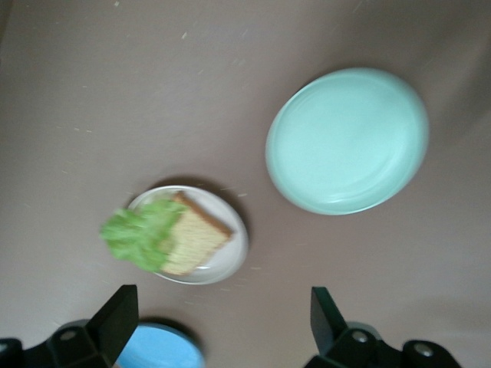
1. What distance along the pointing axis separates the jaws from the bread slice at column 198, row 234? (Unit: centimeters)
31.6 cm
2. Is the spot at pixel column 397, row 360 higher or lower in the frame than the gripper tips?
lower
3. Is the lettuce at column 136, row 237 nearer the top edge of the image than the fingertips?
yes
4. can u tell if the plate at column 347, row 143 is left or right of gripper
right
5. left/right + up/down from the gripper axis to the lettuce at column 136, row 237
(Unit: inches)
left by 6.6 in, then down by 2.5 in
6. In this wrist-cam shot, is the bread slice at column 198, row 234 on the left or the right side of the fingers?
left
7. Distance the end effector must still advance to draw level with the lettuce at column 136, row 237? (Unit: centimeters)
31.9 cm
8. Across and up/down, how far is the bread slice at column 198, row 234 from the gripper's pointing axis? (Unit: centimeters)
left by 6.6 cm, then down by 5.7 cm
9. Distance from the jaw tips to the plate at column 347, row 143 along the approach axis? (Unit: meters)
0.254 m
